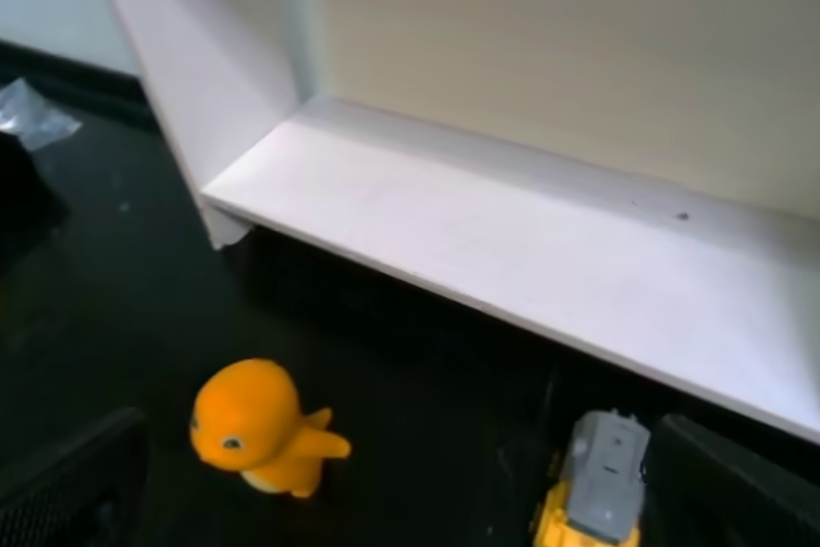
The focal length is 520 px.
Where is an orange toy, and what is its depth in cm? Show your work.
Location: (255, 436)
Edge pixels: (233, 469), (296, 396)
Size in the image = √((296 − 233)² + (469 − 396)²) = 96 px
Physical size ≈ 5.7 cm
Depth = focal length × physical size ÷ size in the image = 520 × 5.7 ÷ 96 = 30.9 cm
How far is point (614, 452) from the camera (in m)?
0.330
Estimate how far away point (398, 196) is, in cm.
47.7
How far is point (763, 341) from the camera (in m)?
0.345
